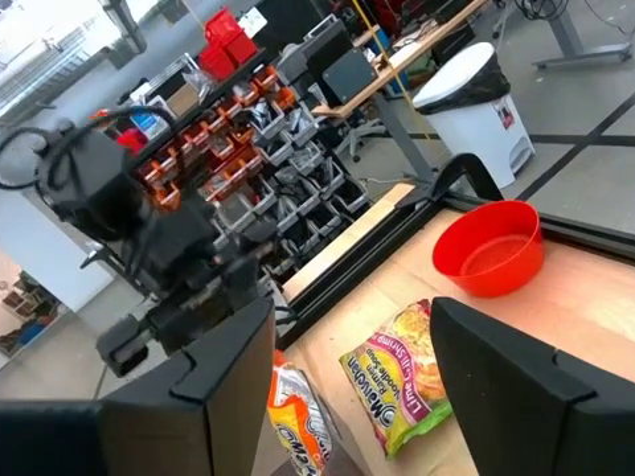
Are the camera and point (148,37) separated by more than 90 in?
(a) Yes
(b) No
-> (a)
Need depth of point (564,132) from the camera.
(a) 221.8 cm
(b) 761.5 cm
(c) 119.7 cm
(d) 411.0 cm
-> (a)
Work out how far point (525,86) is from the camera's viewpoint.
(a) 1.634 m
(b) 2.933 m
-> (b)
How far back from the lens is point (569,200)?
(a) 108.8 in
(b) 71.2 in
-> (b)
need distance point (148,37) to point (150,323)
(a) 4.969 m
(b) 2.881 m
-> (a)
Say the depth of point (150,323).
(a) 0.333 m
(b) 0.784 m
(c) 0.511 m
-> (a)
